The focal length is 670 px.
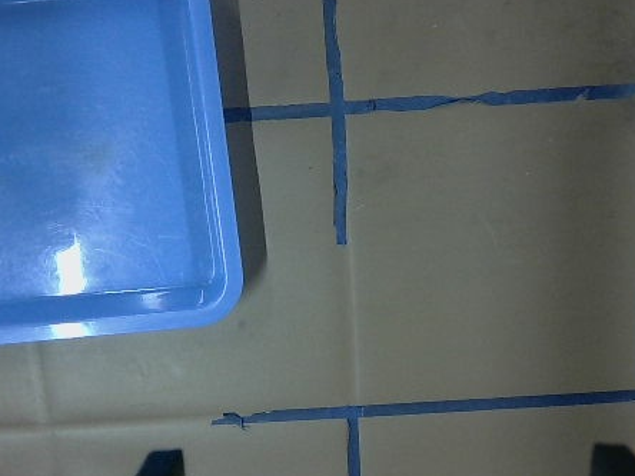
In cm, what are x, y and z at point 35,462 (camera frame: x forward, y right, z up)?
(55.1, -23.0, -18.3)

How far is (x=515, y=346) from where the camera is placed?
20.34 inches

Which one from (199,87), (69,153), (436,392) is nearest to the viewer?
(199,87)

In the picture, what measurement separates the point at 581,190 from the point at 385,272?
15.7cm

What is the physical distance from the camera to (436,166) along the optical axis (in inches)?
19.13

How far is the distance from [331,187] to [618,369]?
268mm

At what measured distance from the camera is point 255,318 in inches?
20.34

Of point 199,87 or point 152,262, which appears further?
point 152,262

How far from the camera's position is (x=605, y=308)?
508mm

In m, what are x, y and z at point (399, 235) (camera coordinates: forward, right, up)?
(0.499, 0.062, 0.002)

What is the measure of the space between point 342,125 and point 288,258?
108 millimetres

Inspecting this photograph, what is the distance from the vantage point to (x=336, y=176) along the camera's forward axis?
0.489m

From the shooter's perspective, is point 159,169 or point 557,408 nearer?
point 159,169

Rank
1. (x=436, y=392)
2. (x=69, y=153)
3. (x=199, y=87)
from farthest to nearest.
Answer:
(x=436, y=392) > (x=69, y=153) > (x=199, y=87)

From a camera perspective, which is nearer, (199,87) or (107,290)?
(199,87)

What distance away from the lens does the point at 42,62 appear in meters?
0.477

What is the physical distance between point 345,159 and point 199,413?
234 millimetres

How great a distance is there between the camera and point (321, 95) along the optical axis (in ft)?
1.563

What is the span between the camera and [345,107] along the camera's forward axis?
1.568ft

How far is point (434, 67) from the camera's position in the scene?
47.0 cm

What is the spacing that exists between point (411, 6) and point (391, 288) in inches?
8.12

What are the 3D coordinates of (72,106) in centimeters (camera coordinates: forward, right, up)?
(48.4, -17.7, 9.5)

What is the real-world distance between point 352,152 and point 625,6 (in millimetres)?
217
